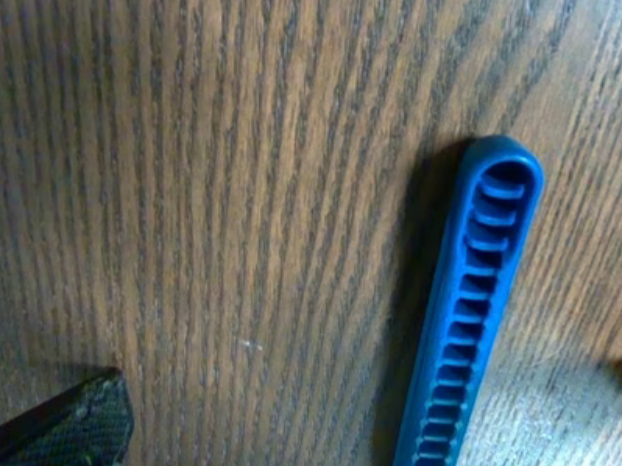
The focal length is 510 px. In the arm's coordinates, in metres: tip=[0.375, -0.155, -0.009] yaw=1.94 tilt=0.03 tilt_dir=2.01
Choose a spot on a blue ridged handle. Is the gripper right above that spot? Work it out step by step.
Blue ridged handle: pixel (470, 309)
Spot straight below the gripper: (369, 387)
Error right in the picture ≈ 0.016 m
Error up in the picture ≈ 0.024 m
Picture right, in the arm's axes = (cos(yaw), sin(yaw)) = (cos(1.94), sin(1.94)) = (-0.361, 0.933)
Picture up, in the arm's axes = (-sin(yaw), cos(yaw)) = (-0.933, -0.361)
Move = error right * picture right + error up * picture up = 0.016 * (-0.361, 0.933) + 0.024 * (-0.933, -0.361) = (-0.028, 0.006) m
Goal = tip + move = (0.375, -0.155) + (-0.028, 0.006) = (0.347, -0.149) m
Distance to move = sqrt((-0.028)^2 + 0.006^2) = 0.029 m
Lined up (within 0.02 m)? 0.029 >= 0.02, so no
